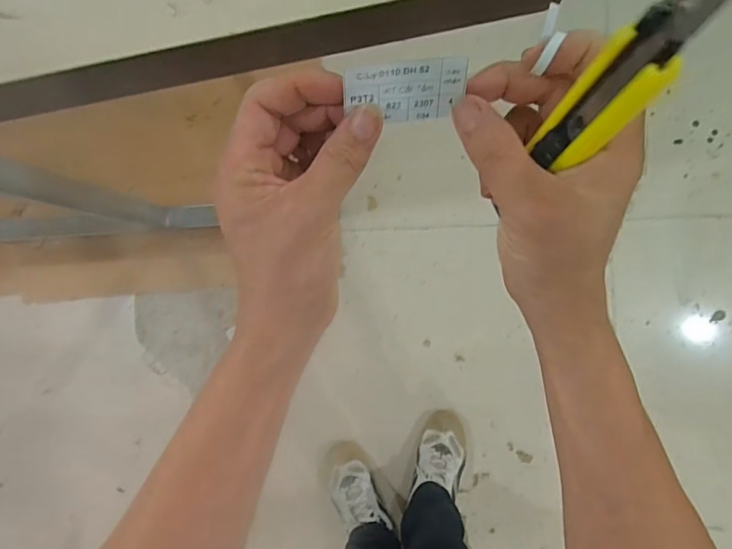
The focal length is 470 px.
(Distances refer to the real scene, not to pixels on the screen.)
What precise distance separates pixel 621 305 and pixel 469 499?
55.3cm

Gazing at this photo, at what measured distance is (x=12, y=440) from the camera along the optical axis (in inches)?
44.34

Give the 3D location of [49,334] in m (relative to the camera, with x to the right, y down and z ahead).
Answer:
(-0.761, 0.145, 1.134)

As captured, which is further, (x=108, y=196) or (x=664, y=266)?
(x=664, y=266)

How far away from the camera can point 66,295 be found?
115.2cm

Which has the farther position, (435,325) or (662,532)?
(435,325)

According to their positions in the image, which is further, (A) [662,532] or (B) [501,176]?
(A) [662,532]

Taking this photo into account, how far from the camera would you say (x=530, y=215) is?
8.85 inches

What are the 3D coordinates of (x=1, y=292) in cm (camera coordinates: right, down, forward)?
(-88.6, 4.3, 114.8)

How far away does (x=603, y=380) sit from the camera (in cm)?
24.6

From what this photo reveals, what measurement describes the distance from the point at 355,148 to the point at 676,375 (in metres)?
1.06

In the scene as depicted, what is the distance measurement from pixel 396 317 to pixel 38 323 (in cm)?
86.3

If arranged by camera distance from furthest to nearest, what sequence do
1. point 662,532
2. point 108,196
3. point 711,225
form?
point 711,225
point 108,196
point 662,532

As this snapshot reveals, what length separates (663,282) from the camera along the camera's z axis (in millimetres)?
1028

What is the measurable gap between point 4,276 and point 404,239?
0.96 metres

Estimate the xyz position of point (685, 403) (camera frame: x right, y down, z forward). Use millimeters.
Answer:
(682, 275, 1008)

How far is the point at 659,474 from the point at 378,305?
0.82m

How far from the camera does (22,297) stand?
1.15m

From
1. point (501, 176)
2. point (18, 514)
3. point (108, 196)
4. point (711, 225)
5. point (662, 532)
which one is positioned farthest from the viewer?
point (18, 514)

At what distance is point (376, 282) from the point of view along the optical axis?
3.488 ft

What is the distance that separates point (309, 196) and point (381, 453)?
3.093 feet

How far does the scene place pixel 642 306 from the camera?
103.7cm

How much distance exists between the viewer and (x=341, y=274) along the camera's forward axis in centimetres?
105.8
